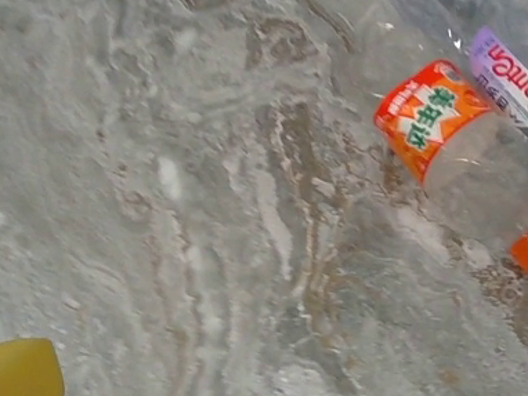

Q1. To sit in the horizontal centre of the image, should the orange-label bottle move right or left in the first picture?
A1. left

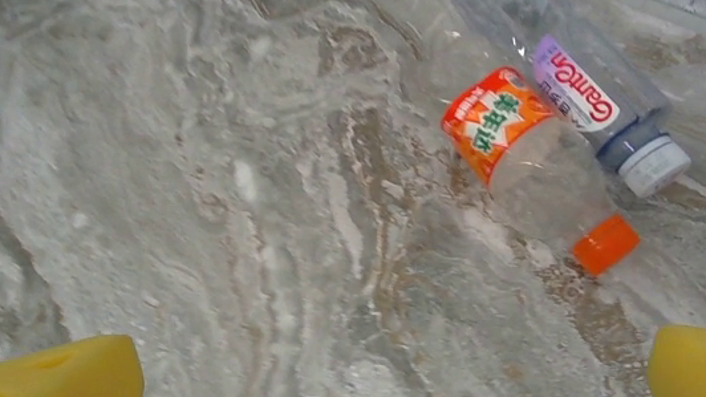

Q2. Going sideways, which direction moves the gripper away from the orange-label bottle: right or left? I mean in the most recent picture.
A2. left

